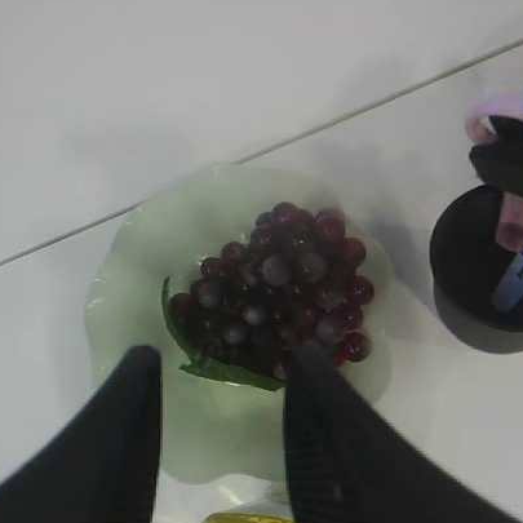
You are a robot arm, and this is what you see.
Would you say the pink scissors at column 521, row 217 is less than 100 millimeters from the gripper's fingertips?
a: Yes
b: No
b
What is the lateral distance, with direction, from the gripper tips to the pen holder at column 469, row 262?
a: left by 145 millimeters
b: right by 145 millimeters
b
Would the gripper still be short of the pen holder at column 469, row 262 after advancing 100 millimeters in the direction it points?
a: Yes
b: No
a
